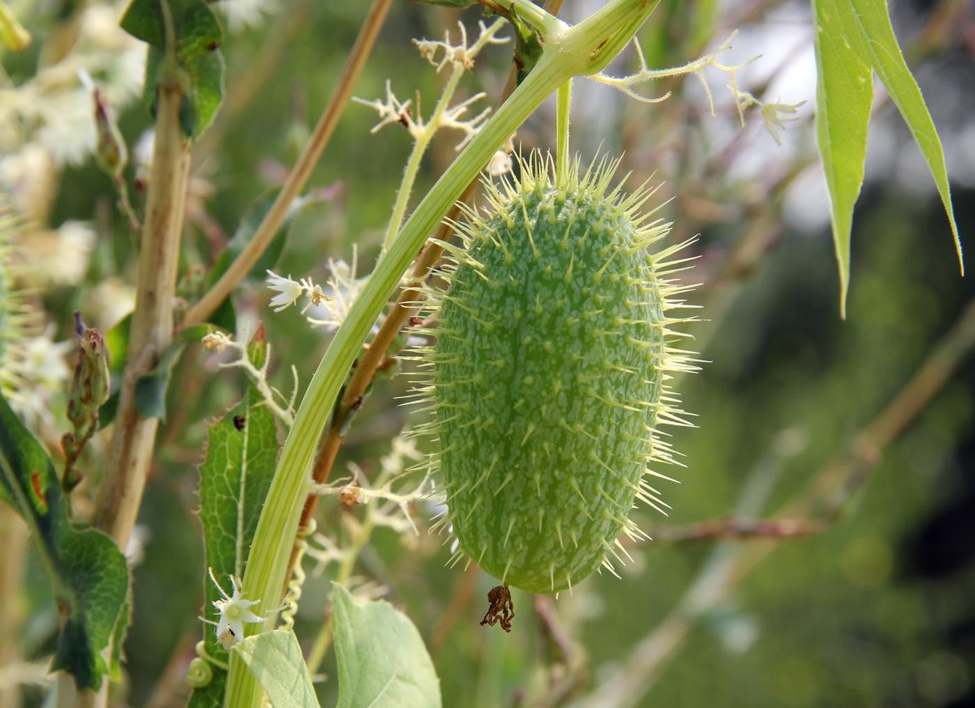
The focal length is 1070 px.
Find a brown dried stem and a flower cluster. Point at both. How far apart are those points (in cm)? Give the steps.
Brown dried stem: pixel (146, 320), depth ~ 13.5 cm
Flower cluster: pixel (320, 297), depth ~ 11.9 cm
Gap across the image ~ 2.5 cm
Depth gap = 13.5 - 11.9 = 1.6 cm
Total distance = sqrt(gap across the image**2 + depth gap**2) = sqrt(2.5**2 + 1.6**2) = 3.0 cm
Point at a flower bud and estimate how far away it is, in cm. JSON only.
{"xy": [89, 378], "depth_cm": 12.3}
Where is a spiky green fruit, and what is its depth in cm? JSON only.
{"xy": [551, 378], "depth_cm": 11.7}
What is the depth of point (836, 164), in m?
0.099
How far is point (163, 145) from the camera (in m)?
0.133
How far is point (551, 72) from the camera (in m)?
0.106
